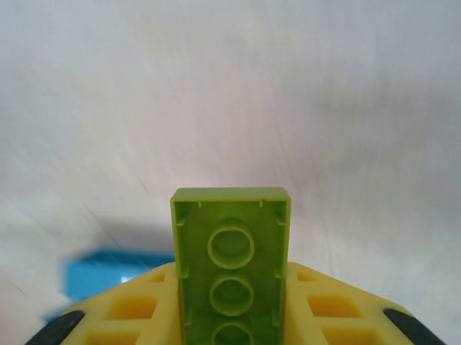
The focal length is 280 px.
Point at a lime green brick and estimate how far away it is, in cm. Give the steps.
Location: (231, 230)
Endpoints: (176, 266), (285, 266)
Apparent span = 285 - 176 = 109 px
Real span: about 2.9 cm
Depth = focal length * real span / apparent span = 280 * 2.9 / 109 = 7.4 cm
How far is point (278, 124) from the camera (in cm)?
17.0
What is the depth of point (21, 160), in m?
0.194
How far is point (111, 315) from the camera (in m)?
0.062
